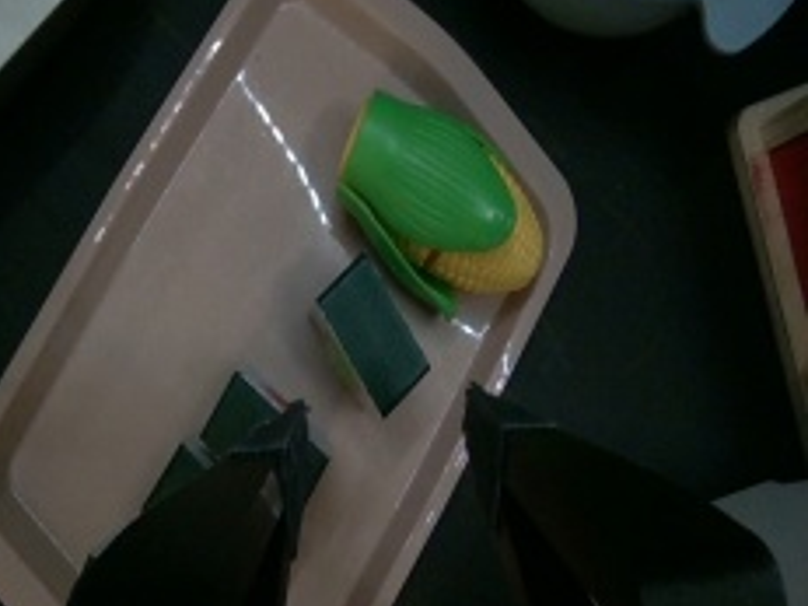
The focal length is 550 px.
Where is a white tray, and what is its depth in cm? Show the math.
Location: (208, 257)
Opposite edges: (80, 241), (463, 460)
Size in pixels = √((463 − 80)² + (460 − 241)²) = 441 px
Actual size ≈ 15.3 cm
Distance = focal length × actual size / size in pixels = 550 × 15.3 / 441 = 19.1 cm
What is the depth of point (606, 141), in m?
0.23
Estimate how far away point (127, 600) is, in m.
0.07
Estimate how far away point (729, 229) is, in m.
0.24
